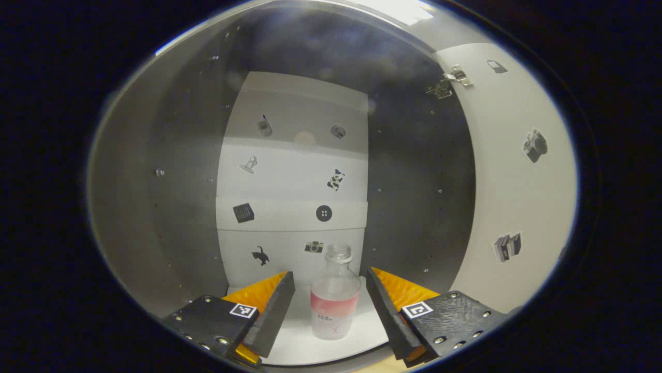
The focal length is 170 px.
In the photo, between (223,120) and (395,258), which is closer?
(223,120)

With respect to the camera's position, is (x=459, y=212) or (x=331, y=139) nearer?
(x=459, y=212)

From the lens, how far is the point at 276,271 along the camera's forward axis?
34.3 centimetres

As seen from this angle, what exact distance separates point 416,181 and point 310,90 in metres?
0.385

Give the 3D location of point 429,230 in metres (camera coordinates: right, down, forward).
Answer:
(0.183, 0.087, 0.257)

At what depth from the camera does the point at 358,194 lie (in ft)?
1.436

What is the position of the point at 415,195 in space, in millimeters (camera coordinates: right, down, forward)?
(170, 14, 299)

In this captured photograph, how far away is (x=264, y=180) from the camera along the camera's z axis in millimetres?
341

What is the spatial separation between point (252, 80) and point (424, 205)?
1.779ft

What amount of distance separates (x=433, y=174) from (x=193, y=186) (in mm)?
389

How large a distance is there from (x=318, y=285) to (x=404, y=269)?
0.229 m

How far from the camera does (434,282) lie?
213mm

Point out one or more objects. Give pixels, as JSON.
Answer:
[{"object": "open cabinet", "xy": [176, 207]}, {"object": "clear bottle", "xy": [334, 298]}, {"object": "cabinet door", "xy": [516, 181]}, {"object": "white shelf", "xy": [300, 345]}]

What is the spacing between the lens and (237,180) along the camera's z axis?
0.315 m

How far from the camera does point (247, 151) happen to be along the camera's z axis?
32.6 centimetres

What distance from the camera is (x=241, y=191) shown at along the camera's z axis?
0.319 m

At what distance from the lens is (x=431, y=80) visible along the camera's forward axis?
0.220 metres

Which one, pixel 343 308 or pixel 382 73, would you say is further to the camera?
pixel 382 73
